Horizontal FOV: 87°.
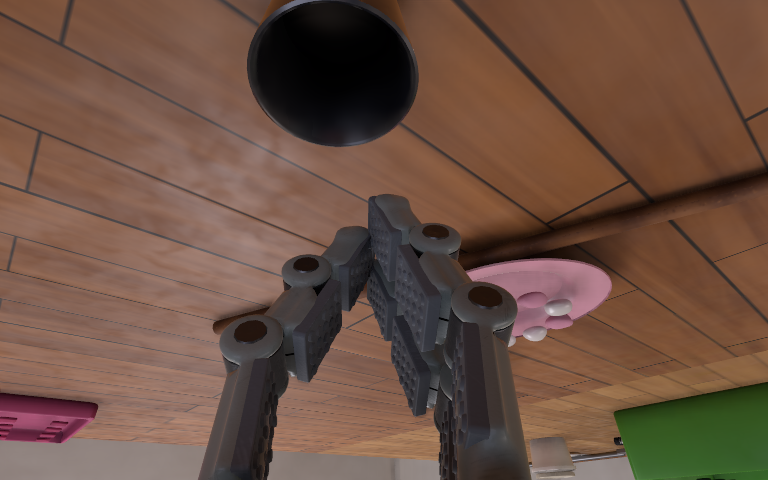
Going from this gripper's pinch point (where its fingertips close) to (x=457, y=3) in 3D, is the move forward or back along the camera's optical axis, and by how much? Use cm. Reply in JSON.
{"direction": "forward", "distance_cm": 1.8}

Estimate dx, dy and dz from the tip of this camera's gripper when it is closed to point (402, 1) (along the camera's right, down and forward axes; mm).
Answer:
(12, -102, 17)

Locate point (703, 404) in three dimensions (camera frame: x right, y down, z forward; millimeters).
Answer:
(599, 308, 763)

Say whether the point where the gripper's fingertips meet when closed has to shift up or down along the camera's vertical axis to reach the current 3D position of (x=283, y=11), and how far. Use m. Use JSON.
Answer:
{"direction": "up", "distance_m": 0.071}

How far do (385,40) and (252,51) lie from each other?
63mm

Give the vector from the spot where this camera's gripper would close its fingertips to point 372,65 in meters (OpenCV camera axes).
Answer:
(0.000, -0.080, 0.025)

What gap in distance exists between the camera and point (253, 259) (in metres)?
0.318

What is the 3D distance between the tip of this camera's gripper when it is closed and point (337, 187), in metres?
0.116

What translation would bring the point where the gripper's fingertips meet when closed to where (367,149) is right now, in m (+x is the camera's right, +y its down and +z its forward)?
(-0.005, -0.057, 0.082)

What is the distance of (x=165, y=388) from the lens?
0.605 m

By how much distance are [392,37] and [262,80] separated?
0.055 metres

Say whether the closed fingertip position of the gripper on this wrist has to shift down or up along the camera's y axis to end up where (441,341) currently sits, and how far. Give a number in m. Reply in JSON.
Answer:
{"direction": "down", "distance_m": 0.019}

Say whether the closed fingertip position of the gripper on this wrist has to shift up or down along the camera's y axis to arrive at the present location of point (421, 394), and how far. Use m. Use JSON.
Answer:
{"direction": "down", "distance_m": 0.036}

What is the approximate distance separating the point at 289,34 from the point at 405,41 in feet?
0.206

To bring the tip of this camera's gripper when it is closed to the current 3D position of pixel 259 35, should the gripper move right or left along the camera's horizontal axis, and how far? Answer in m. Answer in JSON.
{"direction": "left", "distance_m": 0.032}

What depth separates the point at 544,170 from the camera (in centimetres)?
24.7

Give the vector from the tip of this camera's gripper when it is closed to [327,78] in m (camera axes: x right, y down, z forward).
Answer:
(-0.019, -0.075, 0.027)

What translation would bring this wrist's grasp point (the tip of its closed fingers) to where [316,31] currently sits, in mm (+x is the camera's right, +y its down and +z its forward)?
(-22, -90, 16)

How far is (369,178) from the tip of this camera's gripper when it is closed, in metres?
0.110

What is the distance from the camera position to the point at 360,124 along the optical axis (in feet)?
0.525
